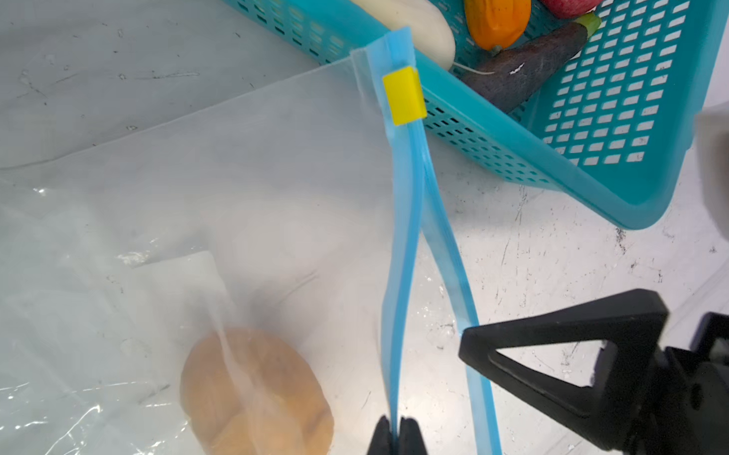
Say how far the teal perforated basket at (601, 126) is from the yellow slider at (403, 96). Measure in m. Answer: Roughly 0.205 m
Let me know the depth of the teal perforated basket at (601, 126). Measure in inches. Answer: Roughly 9.0 in
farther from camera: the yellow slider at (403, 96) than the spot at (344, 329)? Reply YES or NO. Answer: NO
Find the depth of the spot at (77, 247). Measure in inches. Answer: Roughly 7.8 in
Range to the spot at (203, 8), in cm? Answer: Roughly 21.8 cm
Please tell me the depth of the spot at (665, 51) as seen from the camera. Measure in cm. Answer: Roughly 21.1 cm
